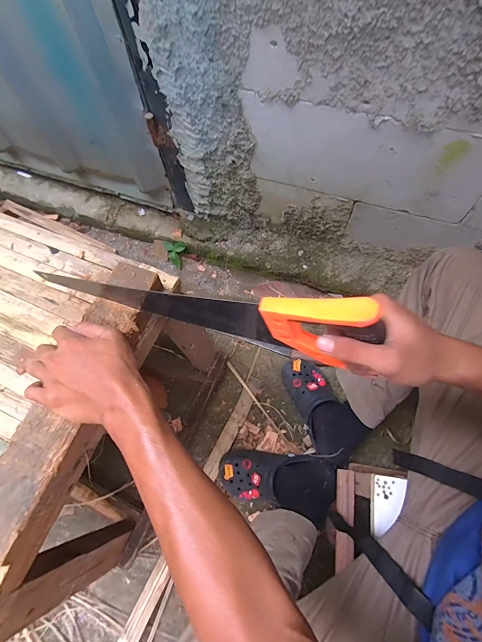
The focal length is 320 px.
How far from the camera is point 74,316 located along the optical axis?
0.453 meters

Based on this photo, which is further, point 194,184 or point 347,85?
point 194,184

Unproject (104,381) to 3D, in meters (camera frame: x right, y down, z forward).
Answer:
(-0.139, 0.062, 0.334)

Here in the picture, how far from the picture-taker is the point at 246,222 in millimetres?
914

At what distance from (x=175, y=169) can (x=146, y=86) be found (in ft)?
0.647

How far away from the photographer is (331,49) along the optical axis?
18.98 inches

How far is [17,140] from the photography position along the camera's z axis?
36.78 inches

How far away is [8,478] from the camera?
1.081 ft

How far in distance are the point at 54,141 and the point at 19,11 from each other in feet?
1.053

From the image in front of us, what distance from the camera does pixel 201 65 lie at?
22.36 inches

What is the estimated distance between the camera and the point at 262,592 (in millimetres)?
253

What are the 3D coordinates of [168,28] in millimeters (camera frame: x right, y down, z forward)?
(-121, -489, 532)

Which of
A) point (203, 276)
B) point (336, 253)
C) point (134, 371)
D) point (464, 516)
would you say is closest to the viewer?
point (134, 371)

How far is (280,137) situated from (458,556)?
72.3cm

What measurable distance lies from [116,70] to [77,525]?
3.184ft

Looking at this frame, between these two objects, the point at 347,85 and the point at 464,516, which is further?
the point at 347,85

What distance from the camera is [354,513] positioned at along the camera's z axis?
60.0 cm

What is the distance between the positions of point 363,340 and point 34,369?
1.131ft

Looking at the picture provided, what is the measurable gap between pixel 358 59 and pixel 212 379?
64.4cm

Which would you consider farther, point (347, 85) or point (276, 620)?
point (347, 85)

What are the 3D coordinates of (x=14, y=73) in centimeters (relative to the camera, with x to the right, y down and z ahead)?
(-49.9, -54.8, 71.6)

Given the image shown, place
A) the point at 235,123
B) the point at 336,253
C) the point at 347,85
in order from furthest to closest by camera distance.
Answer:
the point at 336,253 → the point at 235,123 → the point at 347,85

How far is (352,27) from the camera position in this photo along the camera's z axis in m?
0.448
